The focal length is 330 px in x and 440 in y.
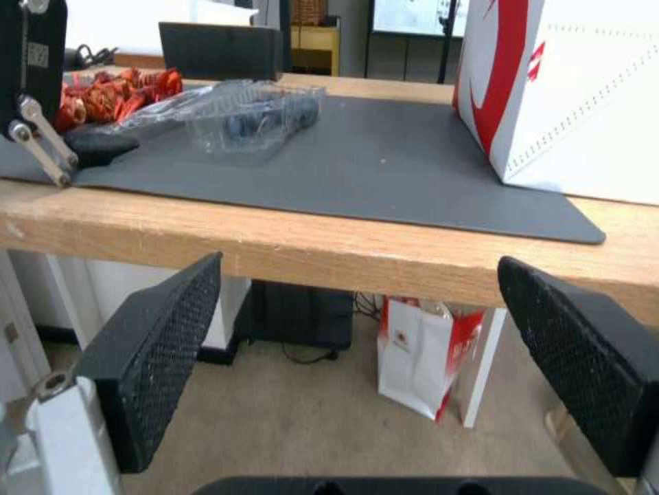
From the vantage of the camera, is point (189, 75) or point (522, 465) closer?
point (189, 75)

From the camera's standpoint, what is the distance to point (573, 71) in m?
0.251

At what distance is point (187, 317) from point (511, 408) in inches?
49.90

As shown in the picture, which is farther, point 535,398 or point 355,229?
point 535,398

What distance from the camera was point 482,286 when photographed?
20.0cm

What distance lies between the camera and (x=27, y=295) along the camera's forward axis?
45.05 inches

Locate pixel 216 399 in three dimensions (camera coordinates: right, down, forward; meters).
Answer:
(-0.371, 0.368, 1.094)

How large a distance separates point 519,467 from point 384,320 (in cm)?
50.1

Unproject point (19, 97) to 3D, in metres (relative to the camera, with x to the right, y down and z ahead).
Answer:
(-0.200, -0.074, 0.214)

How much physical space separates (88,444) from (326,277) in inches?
6.33

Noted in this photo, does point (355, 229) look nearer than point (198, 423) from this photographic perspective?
Yes

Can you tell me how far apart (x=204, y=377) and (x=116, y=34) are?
80.9 cm

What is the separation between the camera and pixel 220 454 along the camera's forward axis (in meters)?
0.965

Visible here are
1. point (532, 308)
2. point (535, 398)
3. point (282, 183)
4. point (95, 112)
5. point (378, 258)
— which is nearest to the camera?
point (532, 308)

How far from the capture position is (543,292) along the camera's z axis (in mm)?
96

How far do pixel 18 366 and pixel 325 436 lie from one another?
0.993 metres

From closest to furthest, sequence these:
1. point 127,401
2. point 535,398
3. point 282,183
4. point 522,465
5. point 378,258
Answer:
point 127,401
point 378,258
point 282,183
point 522,465
point 535,398

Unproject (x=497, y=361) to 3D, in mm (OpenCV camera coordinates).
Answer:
(636, 317, 1257)

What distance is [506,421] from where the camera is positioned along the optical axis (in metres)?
1.073

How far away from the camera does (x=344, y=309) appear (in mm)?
1329

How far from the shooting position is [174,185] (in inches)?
10.51

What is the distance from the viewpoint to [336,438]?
3.333 ft

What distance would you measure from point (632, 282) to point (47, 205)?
38.1 centimetres
